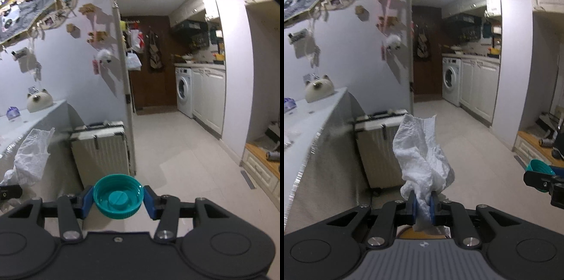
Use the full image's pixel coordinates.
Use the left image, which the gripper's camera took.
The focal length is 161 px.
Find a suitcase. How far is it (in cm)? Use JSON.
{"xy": [101, 150], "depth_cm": 99.7}
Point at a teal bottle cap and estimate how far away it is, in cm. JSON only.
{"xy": [118, 199], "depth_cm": 13.4}
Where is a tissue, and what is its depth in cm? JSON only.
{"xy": [32, 157], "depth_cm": 22.4}
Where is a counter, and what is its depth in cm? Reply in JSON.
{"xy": [15, 129], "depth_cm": 61.5}
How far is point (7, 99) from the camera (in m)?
1.032
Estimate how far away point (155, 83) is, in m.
2.910
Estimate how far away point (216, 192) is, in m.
1.076
